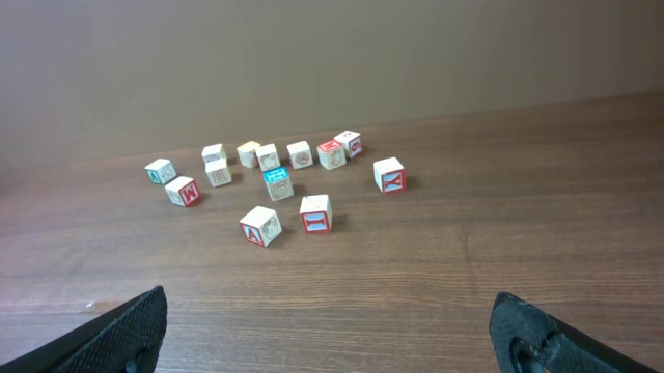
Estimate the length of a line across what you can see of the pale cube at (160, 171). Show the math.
Actual size ≈ 4.4 cm
Edge pixels: (148, 177), (173, 165)
Size in the image = √((173 - 148)² + (177 - 165)²) = 28 px
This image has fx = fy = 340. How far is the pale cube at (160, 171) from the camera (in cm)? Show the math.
Distance = focal length · actual size / size in the image = 340 · 4.4 / 28 = 53.4 cm
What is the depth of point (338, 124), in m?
0.603
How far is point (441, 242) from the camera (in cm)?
32.8
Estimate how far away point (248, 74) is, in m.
0.568
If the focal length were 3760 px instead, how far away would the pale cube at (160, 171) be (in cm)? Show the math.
Distance = focal length · actual size / size in the image = 3760 · 4.4 / 28 = 590.9 cm
